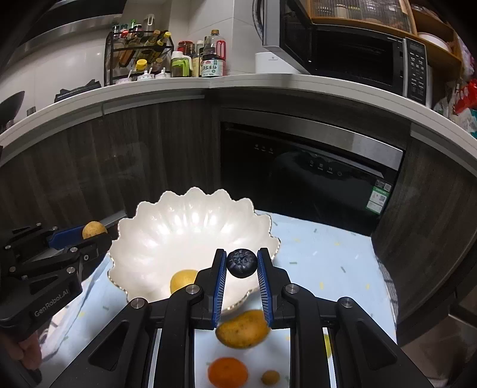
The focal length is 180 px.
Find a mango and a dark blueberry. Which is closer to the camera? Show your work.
Mango: pixel (243, 329), depth ≈ 19.2 cm
Dark blueberry: pixel (241, 263), depth ≈ 11.3 cm
Depths: 11.3 < 19.2
Closer to the camera: dark blueberry
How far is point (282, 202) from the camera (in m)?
0.589
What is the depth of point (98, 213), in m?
0.445
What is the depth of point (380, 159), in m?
0.320
